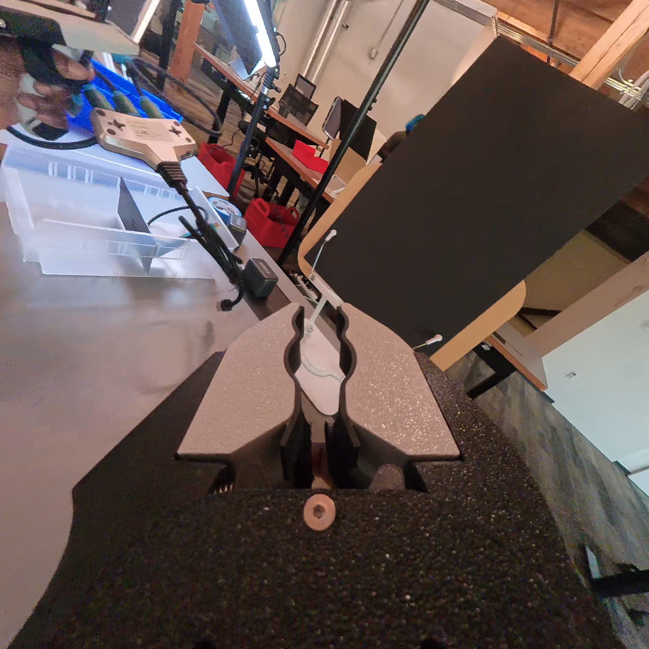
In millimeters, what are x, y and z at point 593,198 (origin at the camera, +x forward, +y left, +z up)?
(356, -352, 164)

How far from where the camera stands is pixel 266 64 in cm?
70.4

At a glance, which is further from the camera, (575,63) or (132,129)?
(575,63)

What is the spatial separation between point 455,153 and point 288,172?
1.992 meters

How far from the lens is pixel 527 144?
384 millimetres

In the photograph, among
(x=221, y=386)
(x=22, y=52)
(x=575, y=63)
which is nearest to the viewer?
(x=221, y=386)

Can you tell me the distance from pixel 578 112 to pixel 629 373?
15.072 feet

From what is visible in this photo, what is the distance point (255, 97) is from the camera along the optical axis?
2050mm

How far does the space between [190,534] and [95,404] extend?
0.376 m

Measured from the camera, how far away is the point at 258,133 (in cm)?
220.8

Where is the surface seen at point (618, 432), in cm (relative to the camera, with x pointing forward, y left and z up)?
(347.1, -375.1, -137.2)

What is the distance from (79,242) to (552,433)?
13.954 ft

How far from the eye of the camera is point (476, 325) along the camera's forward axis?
0.407m

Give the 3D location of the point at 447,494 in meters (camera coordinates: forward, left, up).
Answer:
(0.057, -0.026, -0.035)

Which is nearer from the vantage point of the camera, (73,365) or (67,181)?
(73,365)

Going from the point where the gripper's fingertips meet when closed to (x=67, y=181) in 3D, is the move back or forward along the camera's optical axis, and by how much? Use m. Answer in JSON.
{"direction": "forward", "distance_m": 0.334}

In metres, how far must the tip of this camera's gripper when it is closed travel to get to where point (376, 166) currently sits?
0.424

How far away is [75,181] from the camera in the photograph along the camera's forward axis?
1.592 ft

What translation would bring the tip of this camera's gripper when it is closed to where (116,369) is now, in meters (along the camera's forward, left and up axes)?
(0.217, 0.274, -0.068)

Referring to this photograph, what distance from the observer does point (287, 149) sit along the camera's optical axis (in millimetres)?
2198

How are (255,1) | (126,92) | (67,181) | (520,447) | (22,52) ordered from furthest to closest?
(520,447) → (126,92) → (255,1) → (67,181) → (22,52)

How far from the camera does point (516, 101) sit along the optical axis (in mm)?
391

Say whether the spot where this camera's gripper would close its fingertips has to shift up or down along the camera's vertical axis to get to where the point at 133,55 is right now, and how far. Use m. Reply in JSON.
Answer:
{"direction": "up", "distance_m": 0.245}

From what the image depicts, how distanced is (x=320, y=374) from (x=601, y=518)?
3.378 metres

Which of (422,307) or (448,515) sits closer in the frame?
(448,515)

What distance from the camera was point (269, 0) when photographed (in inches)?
74.96

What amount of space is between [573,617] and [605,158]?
0.521 m
